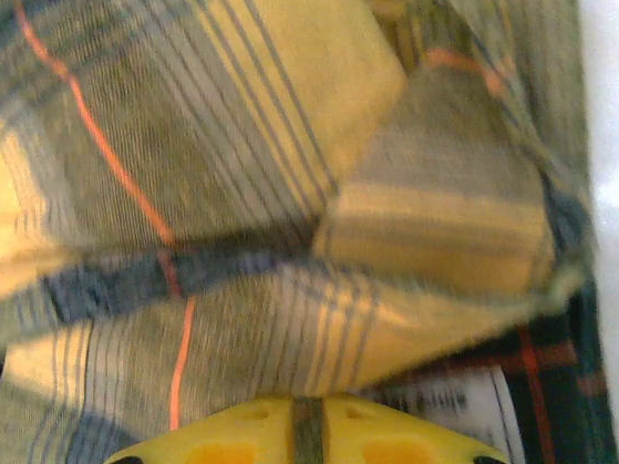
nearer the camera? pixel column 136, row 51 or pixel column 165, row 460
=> pixel column 165, row 460
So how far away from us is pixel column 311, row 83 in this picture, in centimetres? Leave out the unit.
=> 8.4
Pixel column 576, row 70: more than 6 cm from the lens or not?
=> yes
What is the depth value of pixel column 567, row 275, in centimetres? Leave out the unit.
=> 9.0
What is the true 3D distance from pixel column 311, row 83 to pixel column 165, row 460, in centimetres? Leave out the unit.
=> 6.9
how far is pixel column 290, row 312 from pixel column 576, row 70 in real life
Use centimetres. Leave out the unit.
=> 7.7
